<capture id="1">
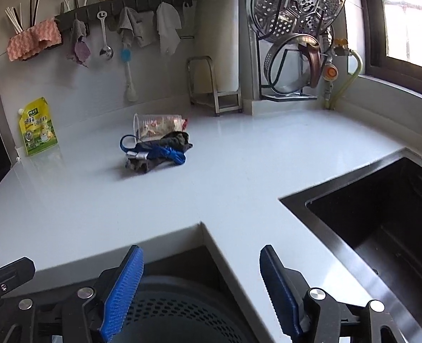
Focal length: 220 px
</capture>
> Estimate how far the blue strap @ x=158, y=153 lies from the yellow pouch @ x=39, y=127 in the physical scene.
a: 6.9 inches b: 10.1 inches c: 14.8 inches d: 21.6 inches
d
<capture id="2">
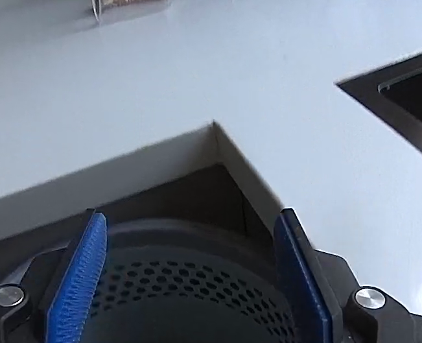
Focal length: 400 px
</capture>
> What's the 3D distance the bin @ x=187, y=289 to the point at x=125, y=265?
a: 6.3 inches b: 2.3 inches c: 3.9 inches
b
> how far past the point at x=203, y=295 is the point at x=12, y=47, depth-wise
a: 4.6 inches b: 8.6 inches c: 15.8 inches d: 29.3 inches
a
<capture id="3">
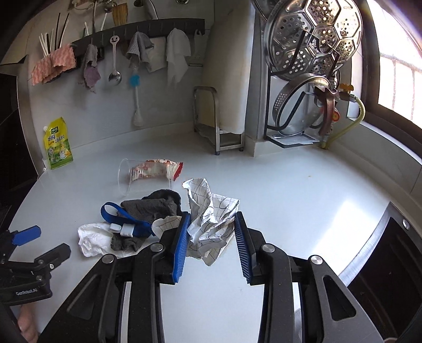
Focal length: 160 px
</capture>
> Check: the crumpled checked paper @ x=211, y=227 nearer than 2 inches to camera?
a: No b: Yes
a
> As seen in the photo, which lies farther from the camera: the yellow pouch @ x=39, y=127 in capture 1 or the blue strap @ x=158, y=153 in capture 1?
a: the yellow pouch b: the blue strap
a
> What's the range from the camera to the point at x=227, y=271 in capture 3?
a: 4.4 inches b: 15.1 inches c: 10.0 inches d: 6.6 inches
d
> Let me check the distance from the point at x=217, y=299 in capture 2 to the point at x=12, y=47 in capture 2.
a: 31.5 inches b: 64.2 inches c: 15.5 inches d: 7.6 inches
c
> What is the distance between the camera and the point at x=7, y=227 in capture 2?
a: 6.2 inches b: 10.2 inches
b
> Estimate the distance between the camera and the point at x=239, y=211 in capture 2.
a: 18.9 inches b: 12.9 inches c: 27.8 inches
b
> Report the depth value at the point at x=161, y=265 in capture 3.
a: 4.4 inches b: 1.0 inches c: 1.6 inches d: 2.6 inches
d
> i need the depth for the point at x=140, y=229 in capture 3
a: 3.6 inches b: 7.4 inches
b
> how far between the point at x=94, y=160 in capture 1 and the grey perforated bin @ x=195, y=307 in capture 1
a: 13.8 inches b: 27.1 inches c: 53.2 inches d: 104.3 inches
a
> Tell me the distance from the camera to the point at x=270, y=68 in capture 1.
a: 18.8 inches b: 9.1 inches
a
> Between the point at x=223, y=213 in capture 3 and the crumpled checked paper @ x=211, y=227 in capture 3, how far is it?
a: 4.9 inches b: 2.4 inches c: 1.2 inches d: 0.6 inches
d
